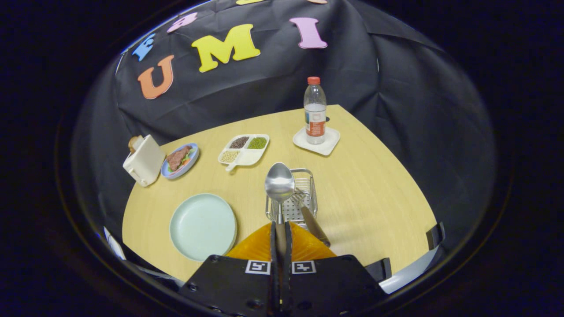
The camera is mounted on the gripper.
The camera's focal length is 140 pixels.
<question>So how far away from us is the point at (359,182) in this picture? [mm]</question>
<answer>308</answer>
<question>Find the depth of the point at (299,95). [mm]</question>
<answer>747</answer>
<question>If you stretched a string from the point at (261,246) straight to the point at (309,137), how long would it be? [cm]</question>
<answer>37.1</answer>
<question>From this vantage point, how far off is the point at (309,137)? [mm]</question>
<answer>413</answer>
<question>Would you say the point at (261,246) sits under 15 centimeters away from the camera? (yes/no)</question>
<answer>yes</answer>
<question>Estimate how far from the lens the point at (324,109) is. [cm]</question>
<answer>34.0</answer>
